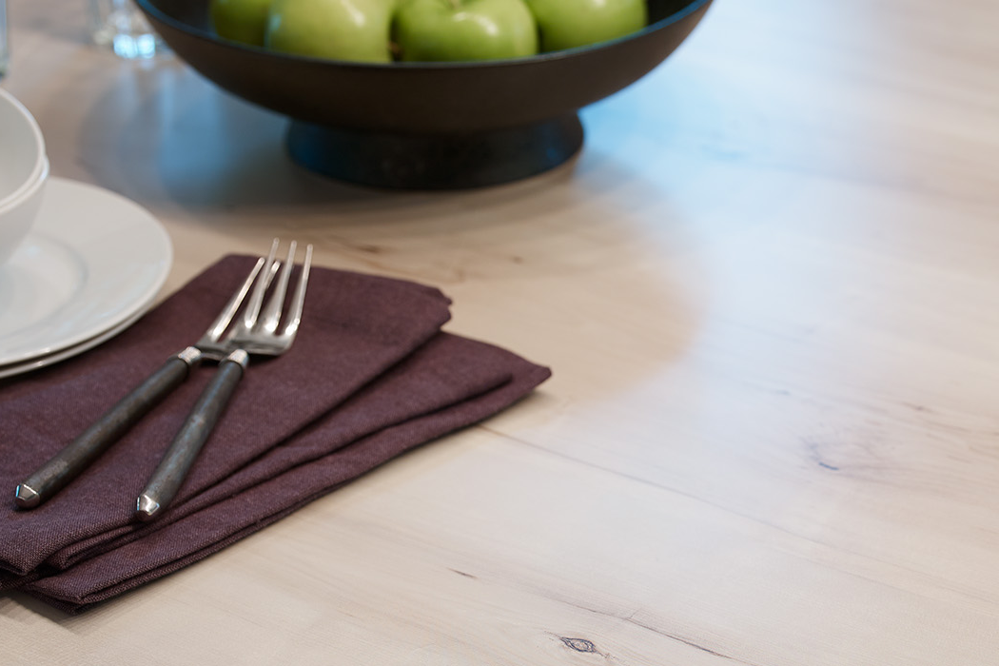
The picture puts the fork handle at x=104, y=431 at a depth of seventy-four centimetres.
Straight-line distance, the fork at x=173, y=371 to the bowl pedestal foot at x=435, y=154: twenty-eight centimetres.
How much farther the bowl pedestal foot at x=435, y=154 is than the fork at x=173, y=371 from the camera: twenty-five centimetres.
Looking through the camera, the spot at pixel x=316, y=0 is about ninety-four centimetres away.
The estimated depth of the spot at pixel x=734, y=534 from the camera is seventy-five centimetres.
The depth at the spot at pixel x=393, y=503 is seventy-five centimetres.
